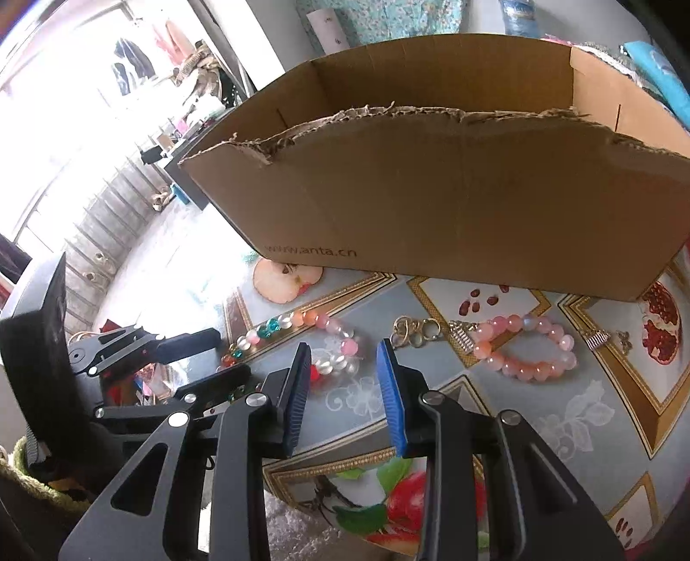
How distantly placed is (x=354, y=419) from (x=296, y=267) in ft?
0.407

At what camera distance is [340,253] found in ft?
0.566

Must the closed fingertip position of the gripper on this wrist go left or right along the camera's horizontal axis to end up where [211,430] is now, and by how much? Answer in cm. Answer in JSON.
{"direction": "left", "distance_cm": 4.2}

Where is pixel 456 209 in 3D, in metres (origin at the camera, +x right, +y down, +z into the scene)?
(0.050, -0.033, 0.105)

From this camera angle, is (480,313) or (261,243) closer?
(480,313)

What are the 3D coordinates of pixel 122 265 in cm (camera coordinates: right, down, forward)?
(-186.9, -16.3, 168.2)

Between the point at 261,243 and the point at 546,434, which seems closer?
the point at 546,434

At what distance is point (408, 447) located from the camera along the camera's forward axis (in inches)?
2.56

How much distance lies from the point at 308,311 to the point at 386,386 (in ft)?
0.321

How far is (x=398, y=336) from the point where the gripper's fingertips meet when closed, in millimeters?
39

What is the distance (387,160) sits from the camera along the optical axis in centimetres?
9.4

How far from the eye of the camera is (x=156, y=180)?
1864mm

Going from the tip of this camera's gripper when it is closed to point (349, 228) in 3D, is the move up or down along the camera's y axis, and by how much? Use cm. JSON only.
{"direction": "up", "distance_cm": 6.8}

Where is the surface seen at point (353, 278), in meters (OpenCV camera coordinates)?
(0.008, -0.004, 0.185)

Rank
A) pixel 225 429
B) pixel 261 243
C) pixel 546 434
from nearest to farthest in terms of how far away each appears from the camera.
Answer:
pixel 225 429
pixel 546 434
pixel 261 243

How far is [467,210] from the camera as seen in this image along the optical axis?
0.103 meters

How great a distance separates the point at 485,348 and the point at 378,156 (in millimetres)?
107

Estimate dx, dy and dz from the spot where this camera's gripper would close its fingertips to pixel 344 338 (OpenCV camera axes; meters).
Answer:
(0.001, -0.003, 0.034)

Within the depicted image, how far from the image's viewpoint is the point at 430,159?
8.7cm

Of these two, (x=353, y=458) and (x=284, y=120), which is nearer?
(x=353, y=458)

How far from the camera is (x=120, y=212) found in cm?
162.5

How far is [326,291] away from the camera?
0.613 ft

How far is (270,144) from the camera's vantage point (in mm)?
103

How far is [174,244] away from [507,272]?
1.701 m

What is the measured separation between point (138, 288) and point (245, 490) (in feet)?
5.915

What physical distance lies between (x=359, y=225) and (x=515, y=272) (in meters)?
0.092

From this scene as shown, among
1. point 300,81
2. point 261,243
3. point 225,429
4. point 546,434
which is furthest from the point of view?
point 300,81
